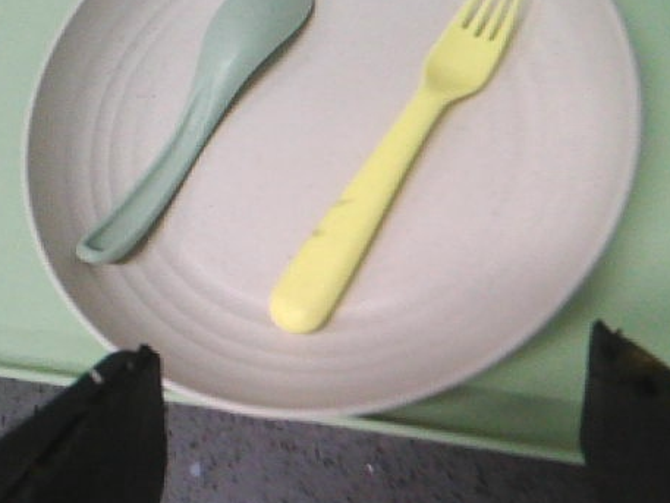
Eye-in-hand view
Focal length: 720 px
<question>Tell me the distance from the viewpoint to the point at (490, 239).</question>
<answer>25.9cm.</answer>
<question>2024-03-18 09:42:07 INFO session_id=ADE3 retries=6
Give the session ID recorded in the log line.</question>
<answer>ADE3</answer>
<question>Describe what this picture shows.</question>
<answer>A yellow fork and a grey-green spoon lie on a pale round plate, which rests on a light green surface between two dark gripper fingers.</answer>
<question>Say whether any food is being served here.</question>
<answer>No food in view</answer>
<question>please estimate depth for the point at (62, 289)</question>
<answer>25.0cm.</answer>
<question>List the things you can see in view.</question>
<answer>A yellow fork, a grey-green spoon, a pale plate, a light green tray-like surface and dark gripper fingers.</answer>
